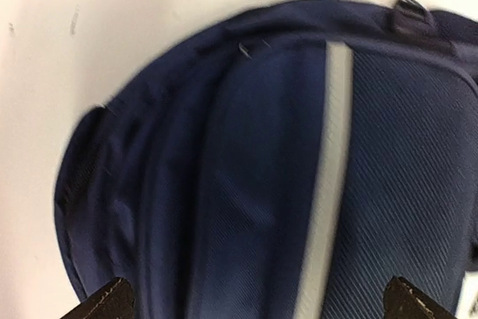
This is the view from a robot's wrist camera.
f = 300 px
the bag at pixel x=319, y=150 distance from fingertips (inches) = 3.0
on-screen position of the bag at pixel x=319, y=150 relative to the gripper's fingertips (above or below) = above
